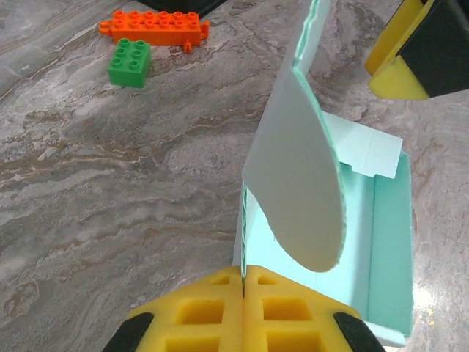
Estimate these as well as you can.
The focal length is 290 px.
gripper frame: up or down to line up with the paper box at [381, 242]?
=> down
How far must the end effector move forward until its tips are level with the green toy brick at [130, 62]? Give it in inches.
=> 9.0 in
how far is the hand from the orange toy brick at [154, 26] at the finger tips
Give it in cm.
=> 31.6 cm
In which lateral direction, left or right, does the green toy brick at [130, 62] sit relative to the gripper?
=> left
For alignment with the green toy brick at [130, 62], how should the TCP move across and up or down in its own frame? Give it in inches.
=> left: 4.3 in; up: 2.0 in
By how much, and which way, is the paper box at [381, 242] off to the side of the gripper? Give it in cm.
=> right: 10.8 cm
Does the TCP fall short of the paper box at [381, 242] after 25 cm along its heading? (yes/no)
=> no
